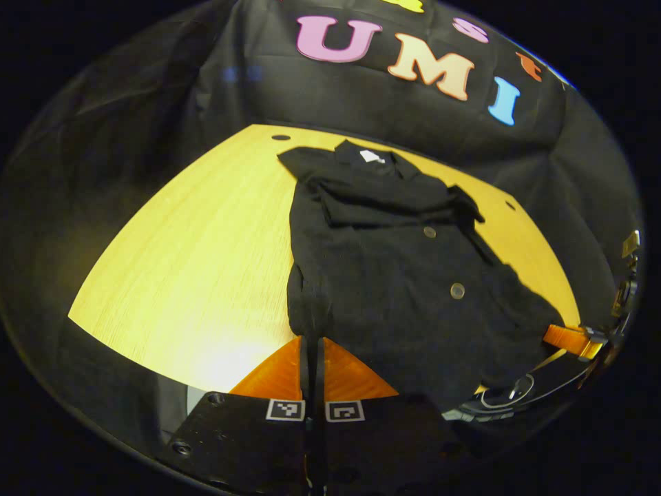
Q1. Is pixel (219, 129) further back in the scene than pixel (213, 202)? Return a boolean.
A1. True

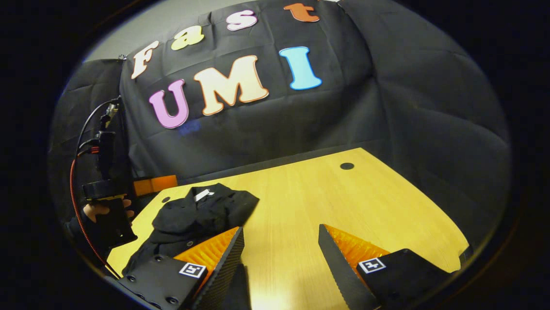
Q2. Is pixel (396, 157) further back in the scene than pixel (366, 257)? Return a boolean.
A2. True

